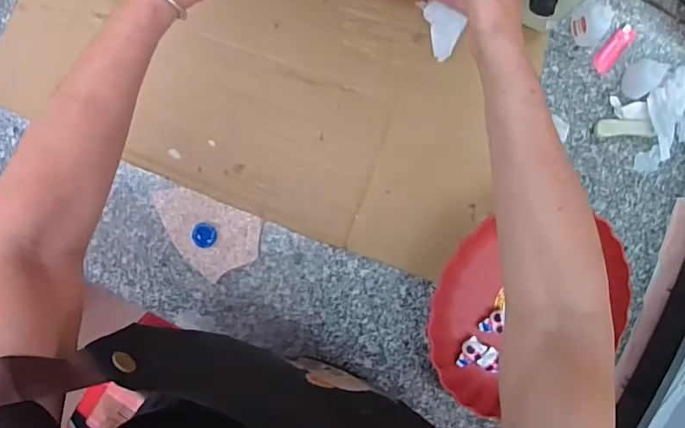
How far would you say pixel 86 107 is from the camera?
317 millimetres

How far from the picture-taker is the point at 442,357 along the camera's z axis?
56.0 centimetres

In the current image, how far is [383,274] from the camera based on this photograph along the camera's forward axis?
596mm

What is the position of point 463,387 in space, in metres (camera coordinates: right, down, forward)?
(0.137, 0.190, 0.554)

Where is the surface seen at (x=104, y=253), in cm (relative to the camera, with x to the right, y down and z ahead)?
(-27.8, 5.2, 58.8)

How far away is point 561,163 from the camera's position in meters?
0.35

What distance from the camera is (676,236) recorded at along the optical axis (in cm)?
59.9

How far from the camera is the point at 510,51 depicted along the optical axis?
0.36 metres

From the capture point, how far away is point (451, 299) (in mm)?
566

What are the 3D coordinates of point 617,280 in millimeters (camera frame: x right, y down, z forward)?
(310, 83, 540)

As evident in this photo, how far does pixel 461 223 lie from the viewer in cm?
59.0

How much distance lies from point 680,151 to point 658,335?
9.09 inches

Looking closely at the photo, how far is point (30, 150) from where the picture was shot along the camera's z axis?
0.30m
